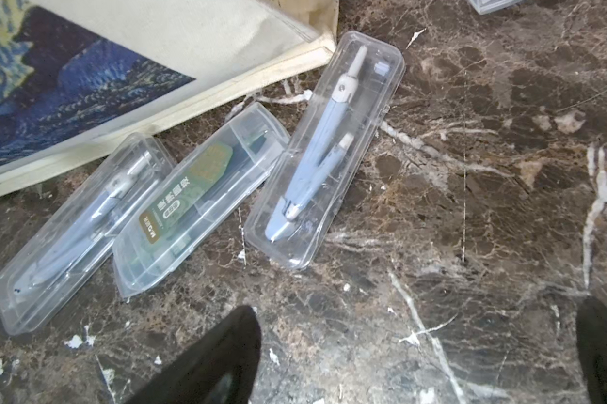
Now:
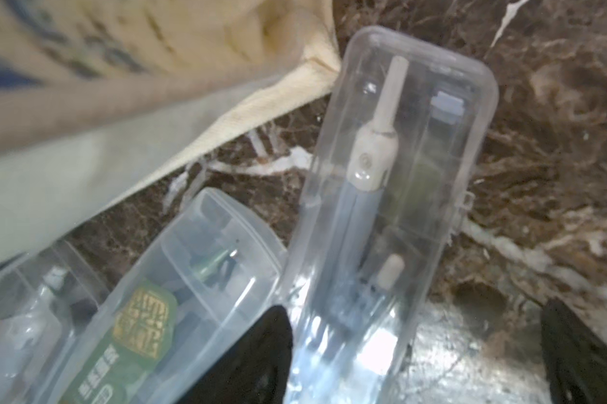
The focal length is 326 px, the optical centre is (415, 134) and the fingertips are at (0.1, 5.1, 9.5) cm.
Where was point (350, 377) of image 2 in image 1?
[317, 197]
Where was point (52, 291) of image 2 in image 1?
[144, 162]
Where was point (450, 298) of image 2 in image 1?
[374, 163]
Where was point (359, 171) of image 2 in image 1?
[338, 92]
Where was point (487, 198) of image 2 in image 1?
[397, 114]
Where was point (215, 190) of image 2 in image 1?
[261, 105]
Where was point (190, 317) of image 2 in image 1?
[238, 159]
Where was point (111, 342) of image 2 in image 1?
[186, 175]
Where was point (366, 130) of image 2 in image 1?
[344, 75]
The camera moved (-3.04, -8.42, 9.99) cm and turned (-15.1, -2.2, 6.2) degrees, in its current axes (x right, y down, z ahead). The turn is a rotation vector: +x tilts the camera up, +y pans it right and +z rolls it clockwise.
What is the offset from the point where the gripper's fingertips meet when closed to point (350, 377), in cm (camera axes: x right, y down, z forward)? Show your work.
Same point in image 1: (317, 197)
Lens distortion: small
Corrected for the turn = (317, 197) rotated by (15.1, 2.2, -6.2) degrees = (335, 119)
Parallax in y = 119 - 377 = -258 px
Pixels from centre = 119 - 134 = -15 px
Depth = (focal length * move down - pixels from centre * move ahead) / parallax = (326 * (-8.42) - (-15) * 9.99) / (-258) = (-2744.92 - (-149.85)) / (-258) = -2595.07 / (-258) = 10.1 cm
Right of the camera ~ -2.0 cm
Down from the camera ~ 7.1 cm
From the fingertips = (right, down, depth) - fingertips = (-2.0, 7.1, 10.1) - (0.1, 5.1, 9.5) = (-2.1, 2.0, 0.6) cm
Is that point where the fingertips would close? no
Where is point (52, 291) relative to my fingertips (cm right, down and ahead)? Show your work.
Same point in image 1: (144, 162)
Lens distortion: small
Corrected for the turn = (144, 162) rotated by (15.1, 2.2, -6.2) degrees = (164, 104)
Parallax in y = 104 - 291 = -187 px
Pixels from centre = 104 - 134 = -30 px
Depth = (focal length * move down - pixels from centre * move ahead) / parallax = (326 * (-8.42) - (-30) * 9.99) / (-187) = (-2744.92 - (-299.7)) / (-187) = -2445.22 / (-187) = 13.1 cm
Right of the camera ~ -14.6 cm
Down from the camera ~ 5.9 cm
From the fingertips = (right, down, depth) - fingertips = (-14.6, 5.9, 13.1) - (0.1, 5.1, 9.5) = (-14.7, 0.8, 3.6) cm
Is that point where the fingertips would close? no
